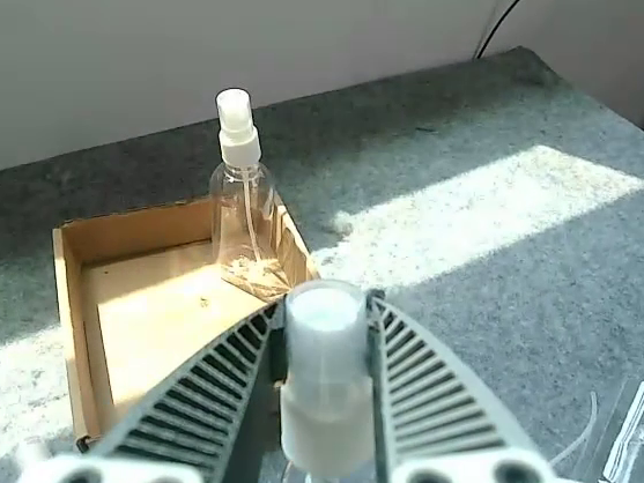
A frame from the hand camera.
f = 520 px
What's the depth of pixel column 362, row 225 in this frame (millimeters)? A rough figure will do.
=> 433 millimetres
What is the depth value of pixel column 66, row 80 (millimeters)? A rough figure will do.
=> 402 millimetres
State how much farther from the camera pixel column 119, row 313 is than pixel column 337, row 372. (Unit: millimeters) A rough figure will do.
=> 220 millimetres
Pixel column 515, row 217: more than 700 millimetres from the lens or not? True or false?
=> False
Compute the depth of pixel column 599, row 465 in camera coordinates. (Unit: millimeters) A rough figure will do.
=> 323 millimetres
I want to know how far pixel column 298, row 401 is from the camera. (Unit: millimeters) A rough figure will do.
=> 130 millimetres
